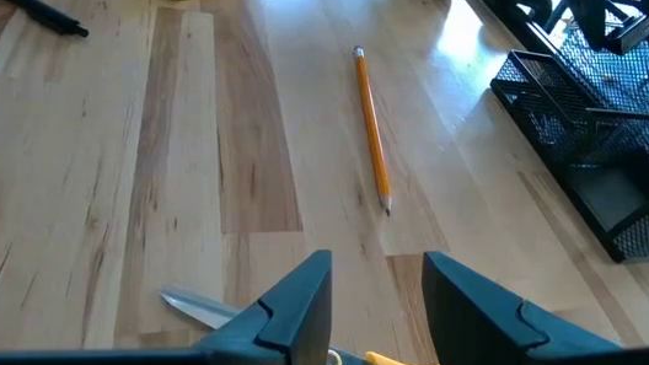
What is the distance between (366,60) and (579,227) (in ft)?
0.727

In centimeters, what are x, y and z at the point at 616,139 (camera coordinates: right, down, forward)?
(24.0, -3.6, 31.5)

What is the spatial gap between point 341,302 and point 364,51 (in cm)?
25.6

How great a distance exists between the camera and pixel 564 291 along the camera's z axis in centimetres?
23.3

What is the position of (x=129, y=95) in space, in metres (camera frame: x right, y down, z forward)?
(-0.124, -0.055, 0.263)

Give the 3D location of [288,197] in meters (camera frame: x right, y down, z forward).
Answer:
(-0.021, 0.009, 0.235)

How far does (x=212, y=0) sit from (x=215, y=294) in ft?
0.942

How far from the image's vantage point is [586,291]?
0.237m

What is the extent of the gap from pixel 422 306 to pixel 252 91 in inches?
7.46

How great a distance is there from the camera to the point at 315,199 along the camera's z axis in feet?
0.784

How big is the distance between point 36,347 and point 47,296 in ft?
0.069

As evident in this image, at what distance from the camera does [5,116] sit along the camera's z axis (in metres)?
0.228

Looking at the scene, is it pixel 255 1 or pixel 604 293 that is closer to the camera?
pixel 604 293

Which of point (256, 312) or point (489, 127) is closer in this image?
point (256, 312)

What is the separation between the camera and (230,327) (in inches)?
2.52

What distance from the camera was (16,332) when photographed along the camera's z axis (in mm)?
157

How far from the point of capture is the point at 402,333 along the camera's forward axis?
19.2cm

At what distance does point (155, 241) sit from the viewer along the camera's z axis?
0.646 feet

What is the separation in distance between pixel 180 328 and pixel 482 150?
0.251 meters

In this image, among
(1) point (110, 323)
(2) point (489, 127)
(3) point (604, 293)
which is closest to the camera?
(1) point (110, 323)

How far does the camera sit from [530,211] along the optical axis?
27.6cm

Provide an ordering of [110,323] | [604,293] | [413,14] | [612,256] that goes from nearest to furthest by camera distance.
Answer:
1. [110,323]
2. [604,293]
3. [612,256]
4. [413,14]

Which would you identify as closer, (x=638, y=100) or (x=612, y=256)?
(x=612, y=256)
